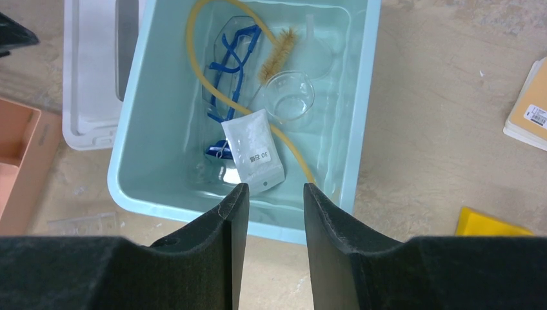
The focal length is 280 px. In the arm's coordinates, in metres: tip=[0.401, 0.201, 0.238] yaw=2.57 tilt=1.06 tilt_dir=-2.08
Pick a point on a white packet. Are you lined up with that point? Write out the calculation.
White packet: pixel (260, 171)
Where the gripper would land if lowered vertically: (298, 198)
Error right in the image ≈ -0.042 m
Error up in the image ≈ 0.031 m
Image right, in the arm's axes = (cos(yaw), sin(yaw)) = (cos(2.57), sin(2.57)) = (-0.841, 0.541)
Image up, in the arm's axes = (-sin(yaw), cos(yaw)) = (-0.541, -0.841)
Move = error right * image right + error up * image up = -0.042 * (-0.841, 0.541) + 0.031 * (-0.541, -0.841) = (0.019, -0.049) m
Goal = tip + move = (0.401, 0.201) + (0.019, -0.049) = (0.420, 0.152) m
Length of the move = sqrt(0.019^2 + (-0.049)^2) = 0.053 m
Lined up (within 0.02 m)? 0.053 >= 0.02, so no
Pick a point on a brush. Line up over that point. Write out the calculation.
Brush: pixel (284, 44)
Where the gripper would land if lowered vertically: (298, 198)
Error right in the image ≈ -0.015 m
Error up in the image ≈ 0.210 m
Image right, in the arm's axes = (cos(yaw), sin(yaw)) = (cos(2.57), sin(2.57)) = (-0.841, 0.541)
Image up, in the arm's axes = (-sin(yaw), cos(yaw)) = (-0.541, -0.841)
Move = error right * image right + error up * image up = -0.015 * (-0.841, 0.541) + 0.210 * (-0.541, -0.841) = (-0.101, -0.185) m
Goal = tip + move = (0.401, 0.201) + (-0.101, -0.185) = (0.300, 0.016) m
Length of the move = sqrt((-0.101)^2 + (-0.185)^2) = 0.211 m
Lined up before moving (within 0.02 m)? 0.211 >= 0.02, so no
